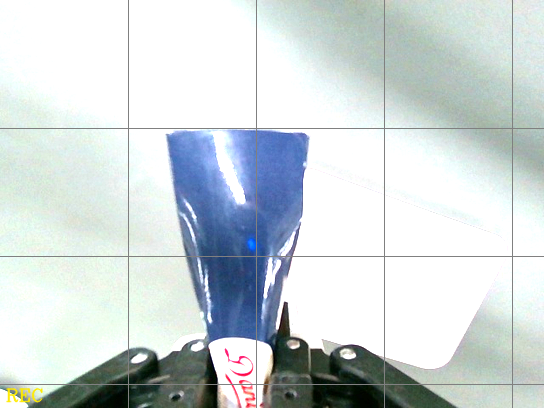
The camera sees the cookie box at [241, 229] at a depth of 9.9 centimeters.
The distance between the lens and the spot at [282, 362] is 10.5 centimeters.
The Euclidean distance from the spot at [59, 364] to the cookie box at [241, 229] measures 59.5 centimeters.
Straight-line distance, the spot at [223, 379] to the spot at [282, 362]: 1.9 centimeters.
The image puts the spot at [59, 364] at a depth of 52.6 centimeters.
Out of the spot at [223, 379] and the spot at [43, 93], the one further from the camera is the spot at [43, 93].
